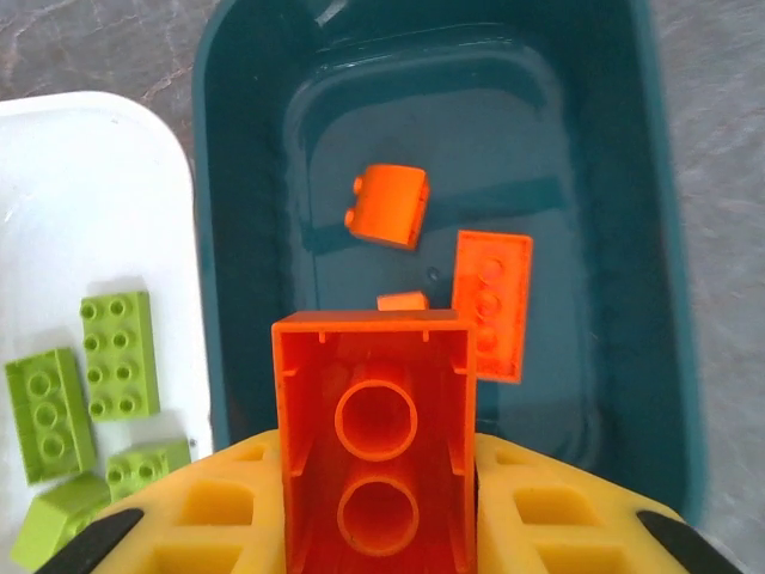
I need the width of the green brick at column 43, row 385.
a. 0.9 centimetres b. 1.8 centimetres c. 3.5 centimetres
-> c.
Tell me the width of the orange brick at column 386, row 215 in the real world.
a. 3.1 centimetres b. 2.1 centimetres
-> a.
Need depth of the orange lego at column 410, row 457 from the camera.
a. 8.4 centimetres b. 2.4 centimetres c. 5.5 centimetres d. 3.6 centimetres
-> a.
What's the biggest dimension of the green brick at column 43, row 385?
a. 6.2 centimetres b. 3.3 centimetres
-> a.
